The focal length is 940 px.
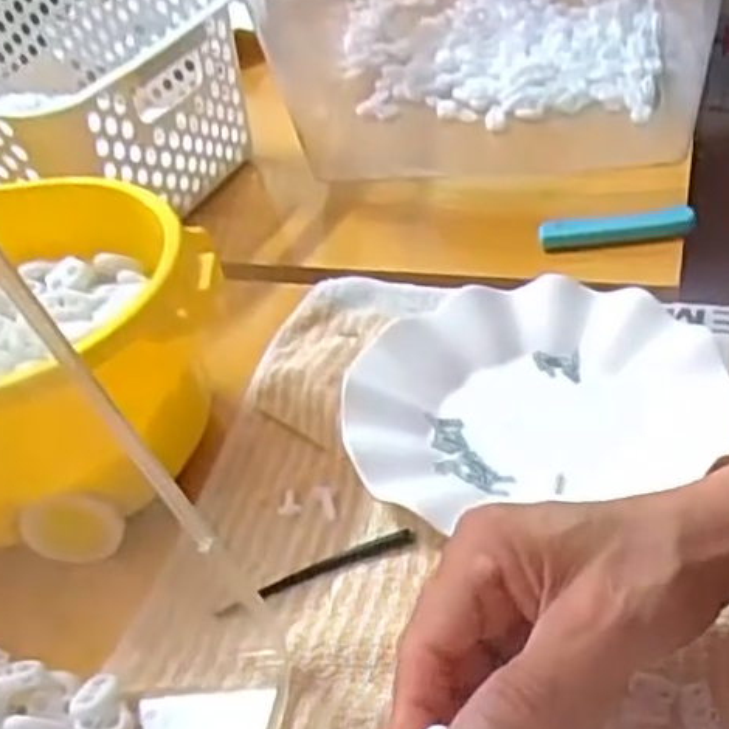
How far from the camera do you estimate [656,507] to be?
0.968ft

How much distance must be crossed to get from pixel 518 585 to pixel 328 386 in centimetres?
22.3

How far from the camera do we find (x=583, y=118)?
0.713m

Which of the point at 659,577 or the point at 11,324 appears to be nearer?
the point at 659,577

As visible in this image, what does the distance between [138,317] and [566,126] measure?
1.397ft

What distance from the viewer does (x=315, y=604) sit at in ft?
1.294

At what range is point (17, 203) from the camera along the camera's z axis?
1.643ft

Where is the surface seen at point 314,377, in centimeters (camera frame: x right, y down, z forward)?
(-2.3, 0.8, 50.4)

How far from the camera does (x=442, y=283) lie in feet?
1.899

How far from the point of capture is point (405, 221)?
2.175 ft

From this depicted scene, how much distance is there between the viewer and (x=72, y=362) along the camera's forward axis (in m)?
0.296

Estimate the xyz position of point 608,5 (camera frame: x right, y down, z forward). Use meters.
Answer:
(0.210, -0.301, 0.803)

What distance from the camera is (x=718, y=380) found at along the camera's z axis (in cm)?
43.4

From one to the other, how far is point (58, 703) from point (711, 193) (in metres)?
1.596

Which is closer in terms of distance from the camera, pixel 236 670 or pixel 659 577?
pixel 659 577

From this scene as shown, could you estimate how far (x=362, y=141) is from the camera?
0.744 metres

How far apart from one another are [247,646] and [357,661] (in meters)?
0.044

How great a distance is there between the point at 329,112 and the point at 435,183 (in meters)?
0.135

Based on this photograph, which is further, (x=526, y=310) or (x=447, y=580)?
(x=526, y=310)

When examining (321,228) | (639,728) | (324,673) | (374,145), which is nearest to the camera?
(639,728)

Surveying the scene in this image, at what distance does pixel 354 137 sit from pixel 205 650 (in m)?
0.464

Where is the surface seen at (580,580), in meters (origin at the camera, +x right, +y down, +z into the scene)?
(0.067, 0.067, 0.278)

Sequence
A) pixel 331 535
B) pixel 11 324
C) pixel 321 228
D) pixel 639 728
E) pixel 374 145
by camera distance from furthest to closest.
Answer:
pixel 374 145 > pixel 321 228 > pixel 11 324 > pixel 331 535 > pixel 639 728
